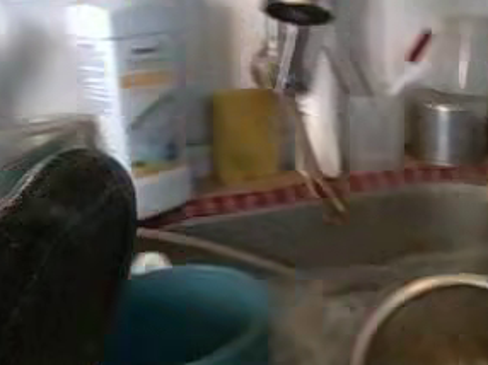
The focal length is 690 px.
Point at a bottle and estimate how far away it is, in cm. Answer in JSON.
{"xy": [127, 36], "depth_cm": 55.7}
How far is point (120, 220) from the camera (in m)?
0.094
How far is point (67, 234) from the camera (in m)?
0.075
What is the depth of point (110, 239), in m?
0.090
